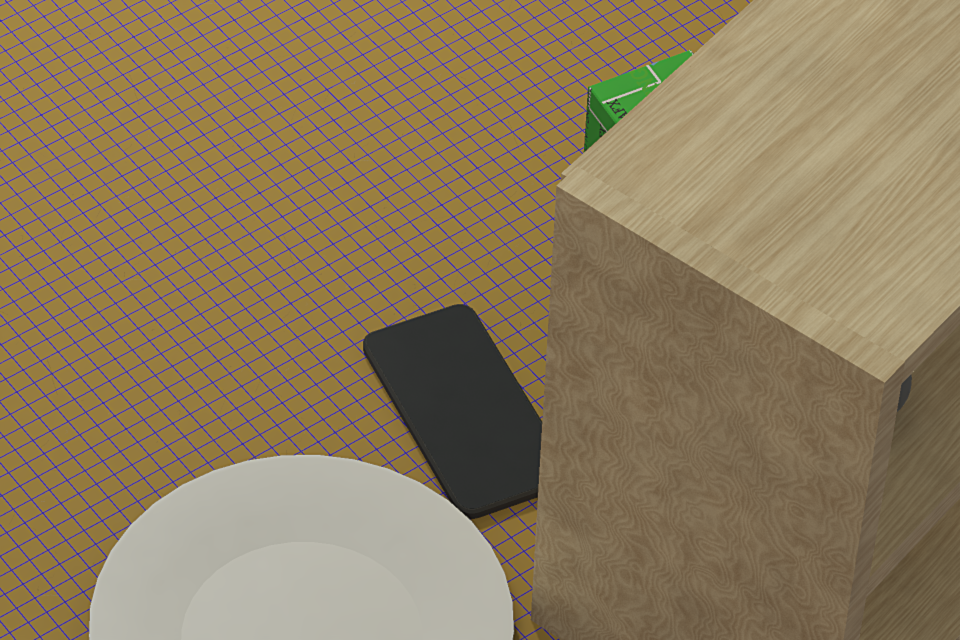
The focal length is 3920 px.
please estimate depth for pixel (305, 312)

From the viewpoint of this photo, pixel (305, 312) is 2.27 m away.

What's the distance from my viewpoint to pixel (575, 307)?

Looking through the camera, pixel (575, 307) is about 1.92 m away.

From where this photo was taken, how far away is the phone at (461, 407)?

The phone at (461, 407) sits 2.22 m from the camera.

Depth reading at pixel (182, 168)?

Pixel (182, 168) lies at roughly 2.34 m from the camera.

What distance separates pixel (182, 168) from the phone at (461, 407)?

The distance from pixel (182, 168) to the phone at (461, 407) is 0.25 m.

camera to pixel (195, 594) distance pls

The image puts pixel (195, 594) at a depth of 2.13 m.

